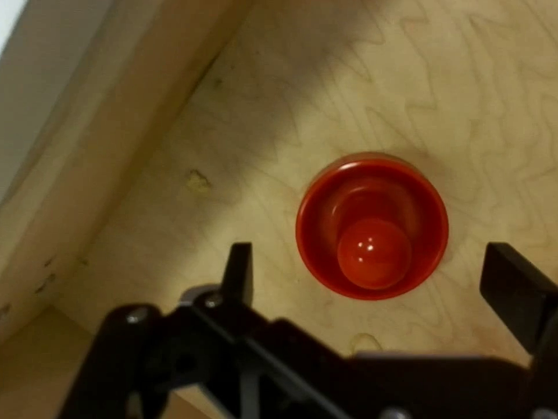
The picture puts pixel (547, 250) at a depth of 8.6 inches.
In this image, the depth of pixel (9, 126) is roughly 4.7 inches.
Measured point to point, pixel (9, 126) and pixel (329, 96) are 5.5 inches apart.
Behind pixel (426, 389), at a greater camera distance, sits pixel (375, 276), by 3.8 inches.
